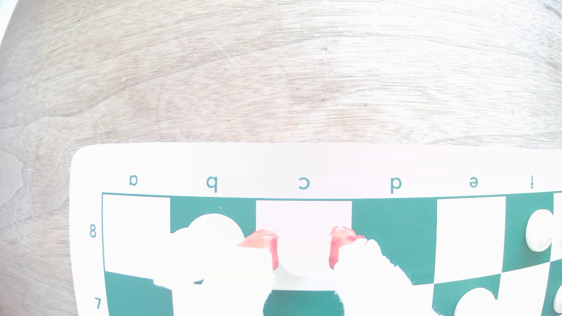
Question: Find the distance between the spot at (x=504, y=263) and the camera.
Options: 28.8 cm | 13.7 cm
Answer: 13.7 cm

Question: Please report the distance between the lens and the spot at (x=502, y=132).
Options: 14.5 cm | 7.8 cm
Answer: 14.5 cm

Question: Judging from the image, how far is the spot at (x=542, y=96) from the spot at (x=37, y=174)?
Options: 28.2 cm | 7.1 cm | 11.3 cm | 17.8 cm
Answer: 28.2 cm

